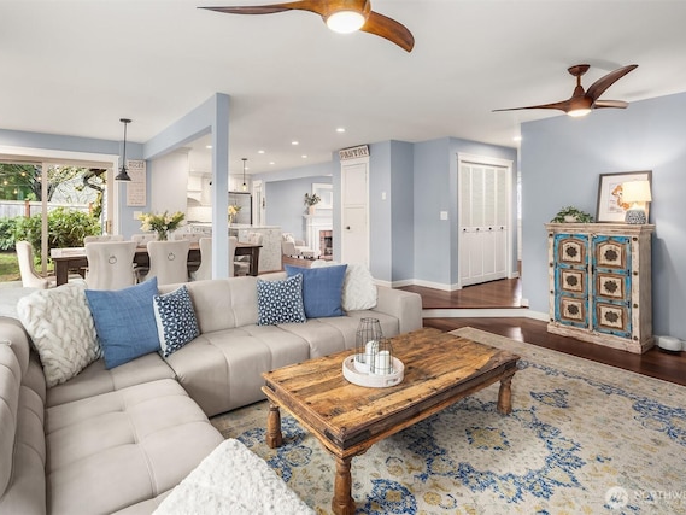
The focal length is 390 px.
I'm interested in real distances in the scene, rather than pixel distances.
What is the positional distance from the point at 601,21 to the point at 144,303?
11.3 ft

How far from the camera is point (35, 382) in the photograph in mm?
1742

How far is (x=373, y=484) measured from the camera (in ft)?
6.06

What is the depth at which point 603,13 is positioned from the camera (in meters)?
2.44

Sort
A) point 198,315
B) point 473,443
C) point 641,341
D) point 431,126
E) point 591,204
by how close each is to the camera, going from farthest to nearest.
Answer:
point 431,126 > point 591,204 > point 641,341 > point 198,315 > point 473,443

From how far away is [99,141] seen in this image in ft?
20.4

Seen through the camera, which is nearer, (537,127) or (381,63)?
(381,63)

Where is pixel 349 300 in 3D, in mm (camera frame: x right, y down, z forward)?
(50, 390, 3476)

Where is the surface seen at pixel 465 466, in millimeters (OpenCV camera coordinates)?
(627, 1067, 1995)

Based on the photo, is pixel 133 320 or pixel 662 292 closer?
pixel 133 320

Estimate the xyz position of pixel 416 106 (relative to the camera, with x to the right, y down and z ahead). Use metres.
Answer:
(0.83, -1.71, 4.40)

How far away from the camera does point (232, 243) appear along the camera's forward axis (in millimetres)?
4787

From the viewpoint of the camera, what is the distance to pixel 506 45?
286 centimetres

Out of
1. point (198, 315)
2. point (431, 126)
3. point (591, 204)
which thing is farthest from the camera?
point (431, 126)

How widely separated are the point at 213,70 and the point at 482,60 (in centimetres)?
224

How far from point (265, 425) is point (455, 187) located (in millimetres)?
4898

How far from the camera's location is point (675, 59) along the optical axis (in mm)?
3128

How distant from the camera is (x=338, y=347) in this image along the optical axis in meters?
2.89

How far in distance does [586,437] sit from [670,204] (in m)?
2.93

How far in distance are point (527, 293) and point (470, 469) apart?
3655mm

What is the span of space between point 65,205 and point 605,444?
24.8 feet

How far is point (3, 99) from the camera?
413 centimetres

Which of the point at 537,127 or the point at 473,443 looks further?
the point at 537,127
